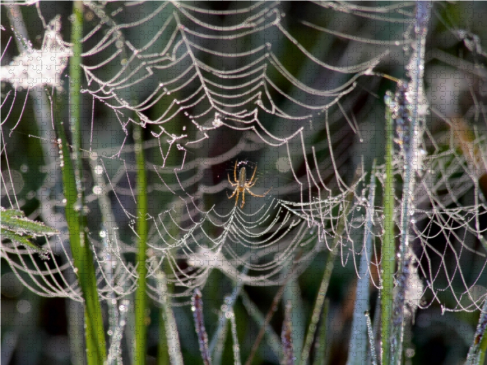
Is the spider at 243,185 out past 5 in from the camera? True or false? true
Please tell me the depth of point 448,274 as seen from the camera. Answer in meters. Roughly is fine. 0.21 m
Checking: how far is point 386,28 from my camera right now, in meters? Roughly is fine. 0.23 m
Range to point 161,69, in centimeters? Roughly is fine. 22 cm
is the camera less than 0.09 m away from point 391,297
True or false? false
